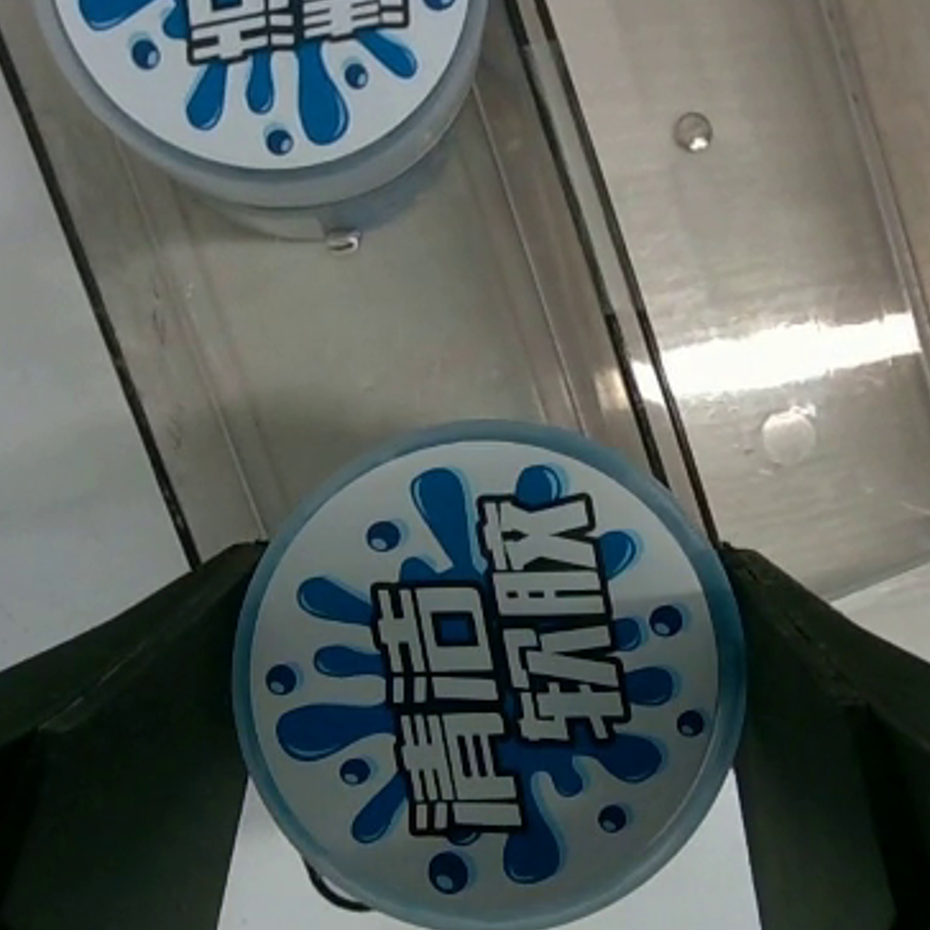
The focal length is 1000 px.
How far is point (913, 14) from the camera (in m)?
0.211
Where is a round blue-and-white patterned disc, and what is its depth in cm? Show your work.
Pixel: (491, 650)
Opposite edges: (330, 483), (649, 876)
Size in pixels = √((649 - 330)² + (876 - 483)²) = 506 px
Real size ≈ 6.2 cm
Depth = focal length × real size / size in pixels = 1000 × 6.2 / 506 = 12.3 cm
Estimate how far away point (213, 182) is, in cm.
14.3
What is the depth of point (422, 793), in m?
0.123
